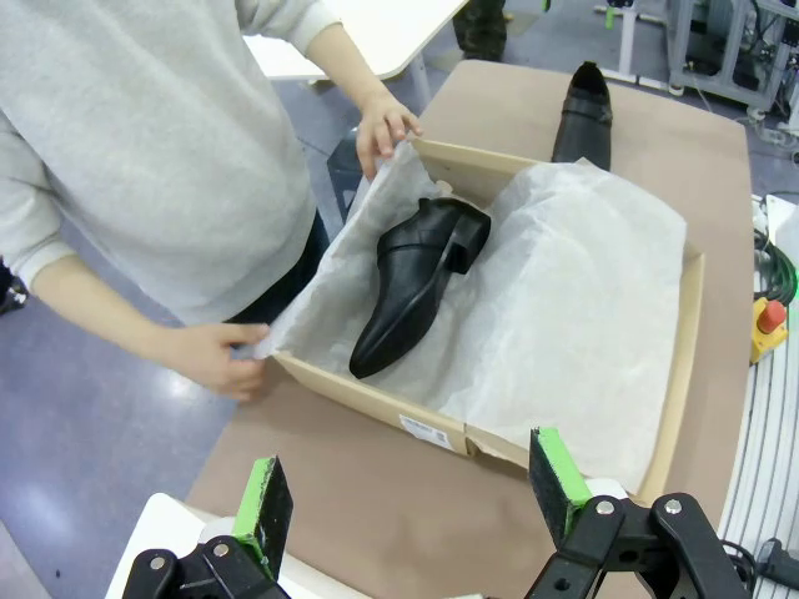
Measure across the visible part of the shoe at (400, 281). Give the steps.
True span ≈ 8.0 cm
Endpoints: (378, 267), (438, 307)
Span in the image = √((438 − 378)² + (307 − 267)²) = 72 px
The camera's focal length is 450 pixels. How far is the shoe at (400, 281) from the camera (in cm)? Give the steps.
Depth = focal length × true span / span in the image = 450 × 8.0 / 72 = 50.0 cm
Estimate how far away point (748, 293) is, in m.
0.49
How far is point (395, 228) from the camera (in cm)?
52.3
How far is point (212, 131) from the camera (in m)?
0.51
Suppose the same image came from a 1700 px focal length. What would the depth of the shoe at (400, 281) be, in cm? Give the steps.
Depth = focal length × true span / span in the image = 1700 × 8.0 / 72 = 188.9 cm
